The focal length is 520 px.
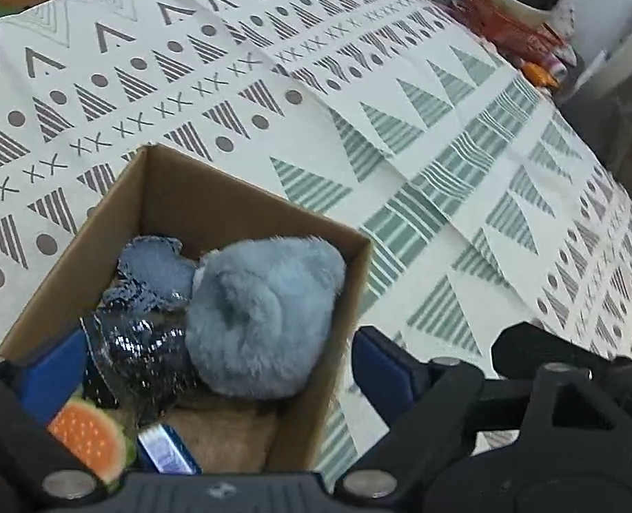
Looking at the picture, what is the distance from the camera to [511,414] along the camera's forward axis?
96 mm

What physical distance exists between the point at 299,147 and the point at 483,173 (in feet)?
0.722

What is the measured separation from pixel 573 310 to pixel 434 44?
39.5 cm

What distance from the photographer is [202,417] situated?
11.75 inches

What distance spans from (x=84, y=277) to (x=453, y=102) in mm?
492

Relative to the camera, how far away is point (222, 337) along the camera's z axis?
0.258 m

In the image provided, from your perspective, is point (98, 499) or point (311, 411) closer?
point (98, 499)

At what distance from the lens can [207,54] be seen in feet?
1.552

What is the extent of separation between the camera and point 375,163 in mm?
469

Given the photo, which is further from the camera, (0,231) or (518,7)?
(518,7)

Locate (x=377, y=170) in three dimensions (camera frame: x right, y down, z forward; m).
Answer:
(0.058, -0.078, 0.469)

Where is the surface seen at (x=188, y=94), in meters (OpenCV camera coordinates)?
(-0.115, -0.149, 0.444)

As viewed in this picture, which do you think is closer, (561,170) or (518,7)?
(561,170)

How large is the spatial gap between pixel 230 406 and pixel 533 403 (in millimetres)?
247

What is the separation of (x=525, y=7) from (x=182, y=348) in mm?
715

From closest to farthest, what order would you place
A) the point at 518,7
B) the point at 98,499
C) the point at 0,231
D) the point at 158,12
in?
the point at 98,499
the point at 0,231
the point at 158,12
the point at 518,7

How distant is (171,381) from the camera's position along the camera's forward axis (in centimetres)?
26.9

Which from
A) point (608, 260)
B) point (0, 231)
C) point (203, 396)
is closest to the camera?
point (203, 396)

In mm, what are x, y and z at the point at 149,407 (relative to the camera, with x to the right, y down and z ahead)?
(-89, 85, 266)

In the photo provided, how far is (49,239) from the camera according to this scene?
32.8 centimetres

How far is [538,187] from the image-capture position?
1.892 feet

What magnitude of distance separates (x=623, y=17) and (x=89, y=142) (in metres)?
1.112

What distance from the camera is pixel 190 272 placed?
332 mm
